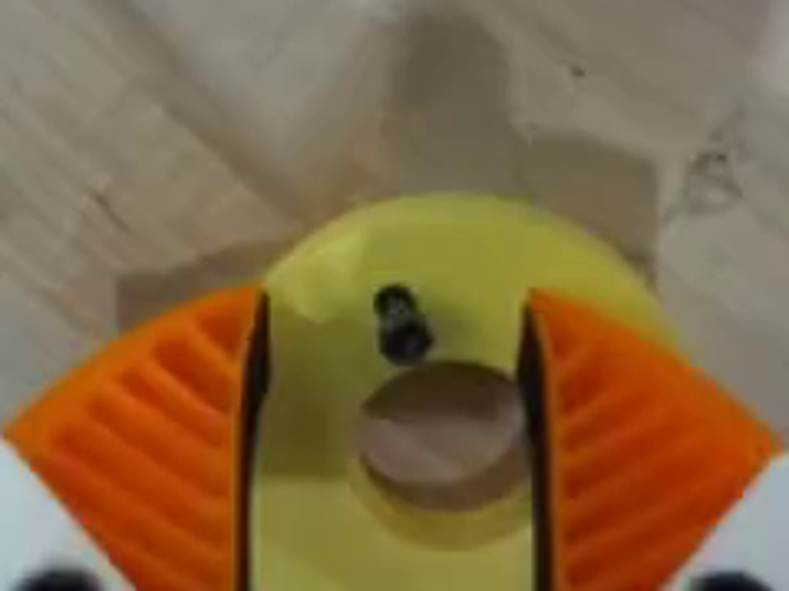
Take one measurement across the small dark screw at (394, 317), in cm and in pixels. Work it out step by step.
Physical size ≈ 1.4 cm
Edge pixels: (380, 289), (417, 363)
Size in pixels = √((417 − 380)² + (363 − 289)²) = 83 px
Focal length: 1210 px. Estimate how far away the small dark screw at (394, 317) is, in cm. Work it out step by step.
Distance = focal length × physical size ÷ size in pixels = 1210 × 1.4 ÷ 83 = 20.4 cm
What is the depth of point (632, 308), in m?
0.211
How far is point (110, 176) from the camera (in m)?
0.220
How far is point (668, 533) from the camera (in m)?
0.155
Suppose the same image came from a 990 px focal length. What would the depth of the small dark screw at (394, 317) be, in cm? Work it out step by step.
Distance = focal length × physical size ÷ size in pixels = 990 × 1.4 ÷ 83 = 16.7 cm
